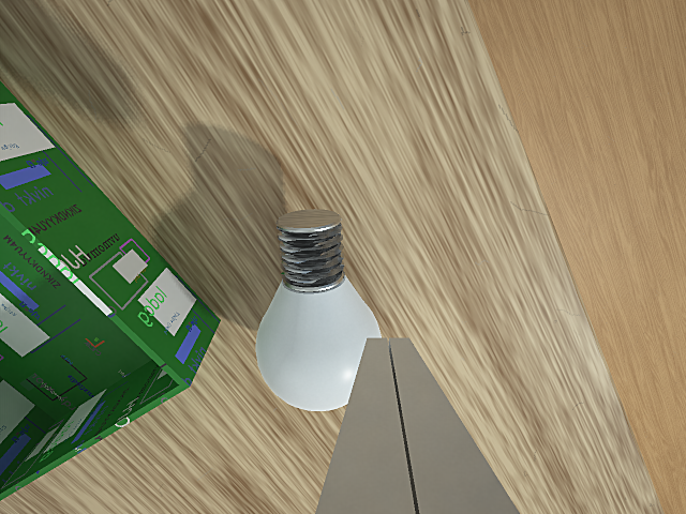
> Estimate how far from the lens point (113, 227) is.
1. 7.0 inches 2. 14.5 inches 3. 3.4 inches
1
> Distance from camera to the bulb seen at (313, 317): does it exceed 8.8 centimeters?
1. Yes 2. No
1
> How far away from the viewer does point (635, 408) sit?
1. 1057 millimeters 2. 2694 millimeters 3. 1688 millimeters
1
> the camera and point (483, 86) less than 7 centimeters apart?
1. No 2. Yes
1
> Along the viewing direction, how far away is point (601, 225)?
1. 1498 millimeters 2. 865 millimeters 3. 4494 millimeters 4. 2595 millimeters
2
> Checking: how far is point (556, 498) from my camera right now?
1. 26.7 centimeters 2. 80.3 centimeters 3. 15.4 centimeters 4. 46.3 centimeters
1
